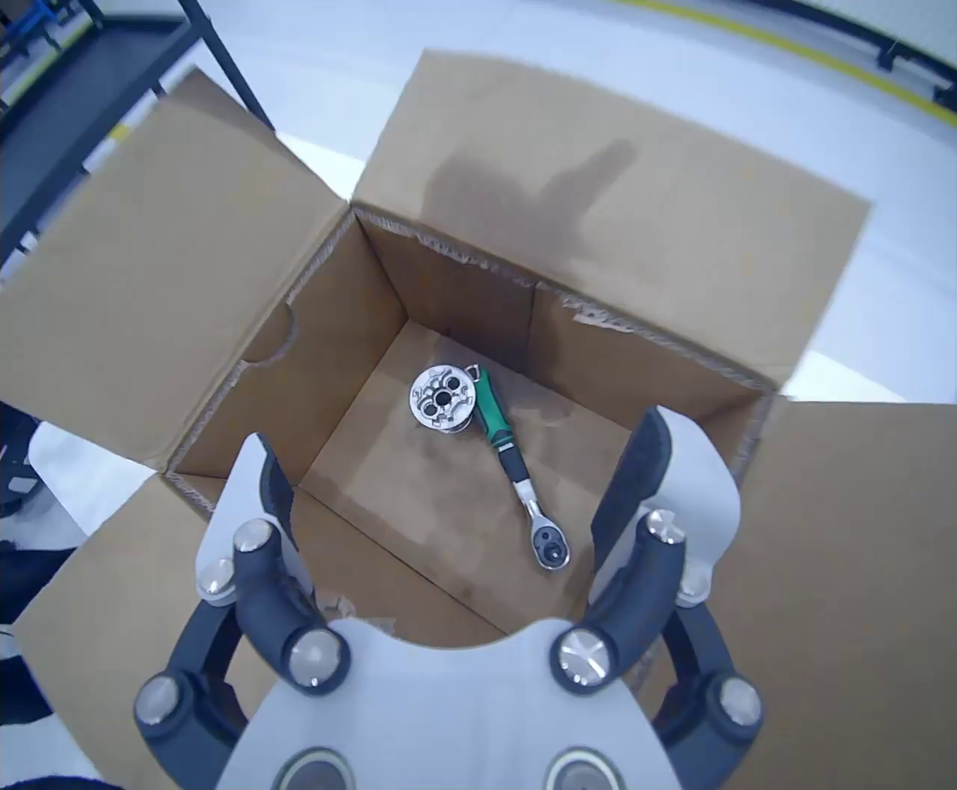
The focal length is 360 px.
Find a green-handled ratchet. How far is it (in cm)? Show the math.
Pixel: (549, 547)
Edges: (472, 364), (559, 568)
Apparent size = sqrt((559 - 472)^2 + (568 - 364)^2) = 222 px
Physical size: about 20.3 cm
Depth = focal length * physical size / apparent size = 360 * 20.3 / 222 = 32.9 cm
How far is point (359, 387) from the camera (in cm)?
39.0
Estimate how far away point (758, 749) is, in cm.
12.0
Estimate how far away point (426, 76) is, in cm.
25.3
